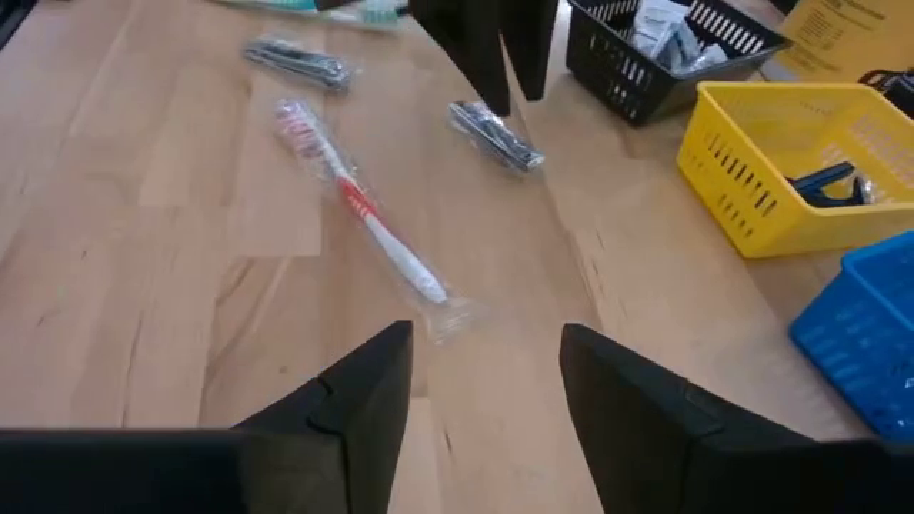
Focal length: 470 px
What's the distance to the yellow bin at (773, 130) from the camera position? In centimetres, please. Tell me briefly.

Looks like 33.2 cm.

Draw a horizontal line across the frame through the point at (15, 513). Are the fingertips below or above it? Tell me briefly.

The fingertips appear above the point at (15, 513) in the frame.

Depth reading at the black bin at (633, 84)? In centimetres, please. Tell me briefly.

I'd say 32.8 cm.

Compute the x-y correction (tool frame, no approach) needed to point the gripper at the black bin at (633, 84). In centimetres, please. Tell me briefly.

Translate 11.7 cm right and 5.8 cm up.

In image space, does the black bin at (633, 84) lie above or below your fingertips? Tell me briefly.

In the picture, the black bin at (633, 84) is above the fingertips.

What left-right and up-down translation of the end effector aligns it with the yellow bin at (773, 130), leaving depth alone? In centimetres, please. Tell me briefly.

The offset is 22.0 cm right and 2.7 cm up.

